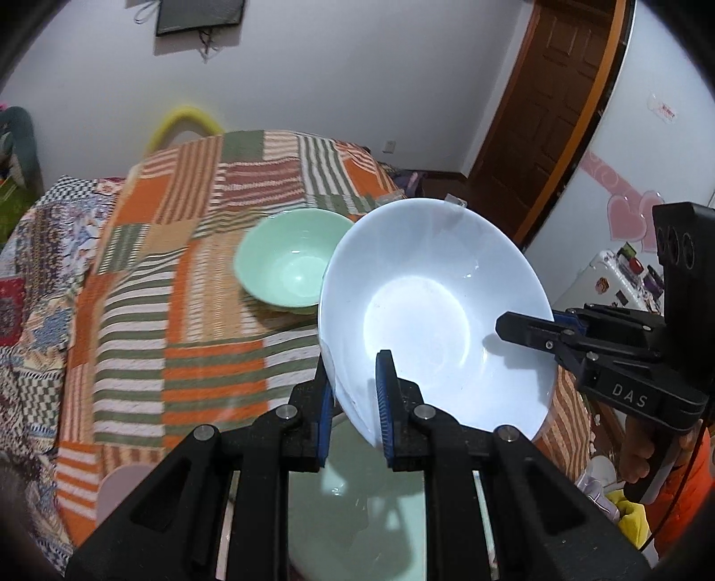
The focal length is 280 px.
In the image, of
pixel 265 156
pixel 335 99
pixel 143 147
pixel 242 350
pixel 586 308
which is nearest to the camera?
pixel 586 308

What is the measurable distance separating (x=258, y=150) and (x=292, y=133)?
0.120m

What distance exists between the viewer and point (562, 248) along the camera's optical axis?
105.3cm

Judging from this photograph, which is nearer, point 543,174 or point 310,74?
point 310,74

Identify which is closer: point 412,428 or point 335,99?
point 412,428

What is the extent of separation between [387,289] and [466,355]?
6.5 centimetres

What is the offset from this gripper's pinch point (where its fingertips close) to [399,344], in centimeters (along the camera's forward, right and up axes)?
(2.2, 2.4, 0.3)

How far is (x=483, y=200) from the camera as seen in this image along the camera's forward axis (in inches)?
81.25

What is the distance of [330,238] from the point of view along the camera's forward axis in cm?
33.6

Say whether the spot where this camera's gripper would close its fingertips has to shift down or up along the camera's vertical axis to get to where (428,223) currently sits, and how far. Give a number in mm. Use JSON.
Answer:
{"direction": "up", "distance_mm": 72}

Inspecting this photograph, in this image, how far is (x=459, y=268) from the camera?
0.547 ft

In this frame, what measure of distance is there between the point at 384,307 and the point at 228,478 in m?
0.119

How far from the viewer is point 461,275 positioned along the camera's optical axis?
16.8cm

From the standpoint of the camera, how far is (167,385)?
220mm

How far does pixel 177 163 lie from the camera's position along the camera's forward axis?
52.0 centimetres

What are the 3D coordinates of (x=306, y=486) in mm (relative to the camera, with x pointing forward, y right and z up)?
(182, -43, -165)

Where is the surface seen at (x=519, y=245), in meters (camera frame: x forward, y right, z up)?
(1.255, 0.847, 0.227)

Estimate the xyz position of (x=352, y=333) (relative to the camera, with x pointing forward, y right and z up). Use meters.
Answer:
(0.133, -0.003, -0.022)

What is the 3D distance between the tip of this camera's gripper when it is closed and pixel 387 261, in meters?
0.057

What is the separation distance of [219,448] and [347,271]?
0.092m

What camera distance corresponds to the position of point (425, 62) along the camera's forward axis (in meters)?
1.243

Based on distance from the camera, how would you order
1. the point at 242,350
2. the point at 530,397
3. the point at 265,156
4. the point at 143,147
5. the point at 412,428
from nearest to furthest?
the point at 412,428, the point at 530,397, the point at 242,350, the point at 265,156, the point at 143,147

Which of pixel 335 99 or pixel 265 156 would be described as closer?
pixel 265 156

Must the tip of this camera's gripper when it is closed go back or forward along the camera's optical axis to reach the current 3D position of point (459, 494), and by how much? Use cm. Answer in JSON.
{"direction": "back", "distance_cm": 8.4}

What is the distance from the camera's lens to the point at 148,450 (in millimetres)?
171

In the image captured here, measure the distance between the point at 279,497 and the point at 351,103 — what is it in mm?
1699

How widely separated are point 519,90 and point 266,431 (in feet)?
7.833
